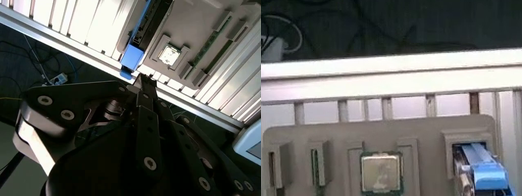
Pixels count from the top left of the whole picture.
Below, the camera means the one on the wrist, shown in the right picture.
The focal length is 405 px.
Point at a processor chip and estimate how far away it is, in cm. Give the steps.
Location: (381, 172)
Opposite edges: (380, 153), (380, 193)
Span in the image = 193 - 153 = 40 px
True span ~ 3.5 cm
Depth = focal length * true span / span in the image = 405 * 3.5 / 40 = 35.4 cm
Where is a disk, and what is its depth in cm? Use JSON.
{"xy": [486, 180], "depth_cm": 20.5}
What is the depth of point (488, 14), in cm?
118.7
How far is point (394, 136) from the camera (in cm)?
35.6
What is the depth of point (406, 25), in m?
1.180
